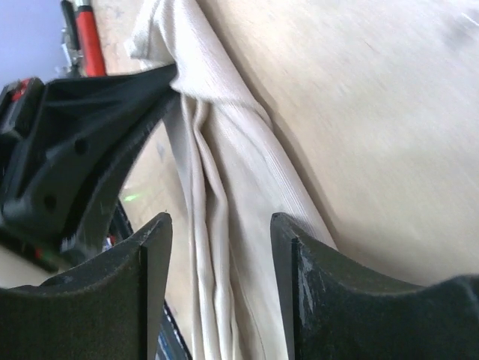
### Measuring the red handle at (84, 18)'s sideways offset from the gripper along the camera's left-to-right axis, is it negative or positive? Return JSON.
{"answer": "negative"}

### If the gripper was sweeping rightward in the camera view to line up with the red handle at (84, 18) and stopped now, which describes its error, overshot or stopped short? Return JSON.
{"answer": "overshot"}

